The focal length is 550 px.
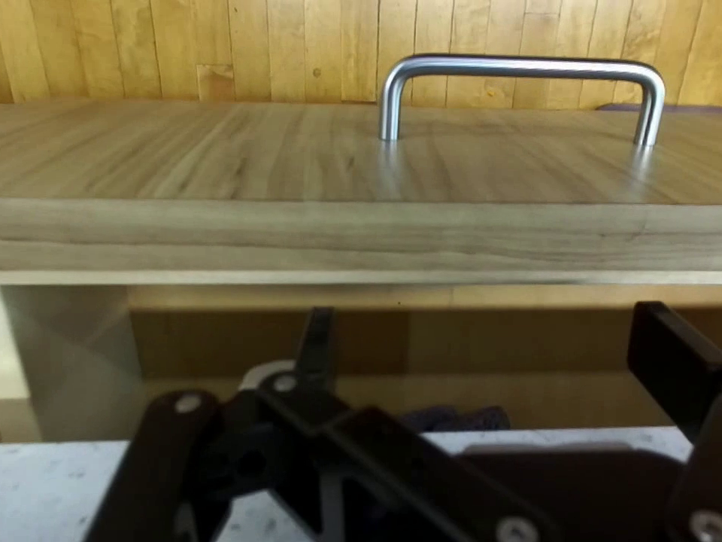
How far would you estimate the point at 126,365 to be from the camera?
0.876ft

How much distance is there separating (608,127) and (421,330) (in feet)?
0.43

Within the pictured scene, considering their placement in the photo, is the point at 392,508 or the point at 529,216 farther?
the point at 529,216

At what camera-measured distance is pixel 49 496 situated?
0.459 ft

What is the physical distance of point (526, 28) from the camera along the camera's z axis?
34.04 inches

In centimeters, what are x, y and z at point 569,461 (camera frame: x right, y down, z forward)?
(3.4, 3.1, 8.9)

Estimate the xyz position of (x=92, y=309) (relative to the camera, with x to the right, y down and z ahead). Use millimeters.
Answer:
(-110, 16, 231)

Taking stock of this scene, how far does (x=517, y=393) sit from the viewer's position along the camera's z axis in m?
0.30

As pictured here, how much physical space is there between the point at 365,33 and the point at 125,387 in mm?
738

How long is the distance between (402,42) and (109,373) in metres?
0.76

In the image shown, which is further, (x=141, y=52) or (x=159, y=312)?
(x=141, y=52)

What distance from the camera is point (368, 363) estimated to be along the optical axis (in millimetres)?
291

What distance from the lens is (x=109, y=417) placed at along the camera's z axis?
0.808 ft

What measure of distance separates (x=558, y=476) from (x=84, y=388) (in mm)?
197

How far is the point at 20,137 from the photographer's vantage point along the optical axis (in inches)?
7.66

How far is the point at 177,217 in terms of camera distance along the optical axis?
5.55 inches

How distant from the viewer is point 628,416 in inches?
12.21

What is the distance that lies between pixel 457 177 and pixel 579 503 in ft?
0.34

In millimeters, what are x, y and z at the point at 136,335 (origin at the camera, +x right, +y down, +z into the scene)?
(-111, 32, 277)

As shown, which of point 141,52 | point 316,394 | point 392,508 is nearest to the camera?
point 392,508

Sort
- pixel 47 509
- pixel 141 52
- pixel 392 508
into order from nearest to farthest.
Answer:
pixel 392 508 < pixel 47 509 < pixel 141 52

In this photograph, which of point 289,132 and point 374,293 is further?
point 374,293

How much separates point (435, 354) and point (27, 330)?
185 millimetres
